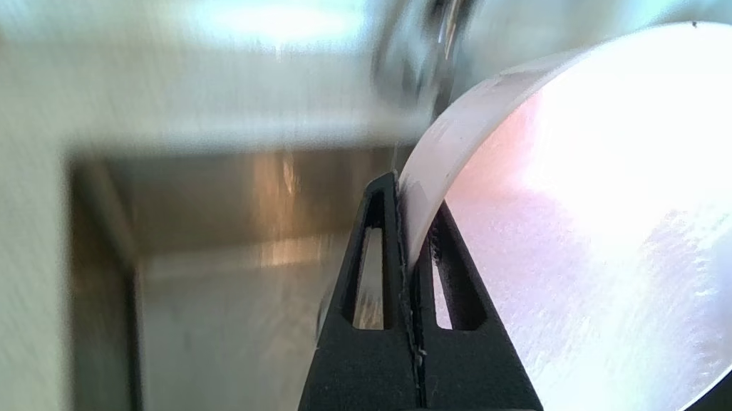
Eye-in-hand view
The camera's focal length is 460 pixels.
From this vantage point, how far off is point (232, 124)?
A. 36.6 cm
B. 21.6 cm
A
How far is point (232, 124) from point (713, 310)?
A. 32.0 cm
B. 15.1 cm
A
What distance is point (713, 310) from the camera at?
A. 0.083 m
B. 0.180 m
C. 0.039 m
B
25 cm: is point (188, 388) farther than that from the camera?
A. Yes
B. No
A
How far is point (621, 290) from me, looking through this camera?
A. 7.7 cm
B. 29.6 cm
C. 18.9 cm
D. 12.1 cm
C
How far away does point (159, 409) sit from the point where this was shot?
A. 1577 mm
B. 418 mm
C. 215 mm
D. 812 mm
B
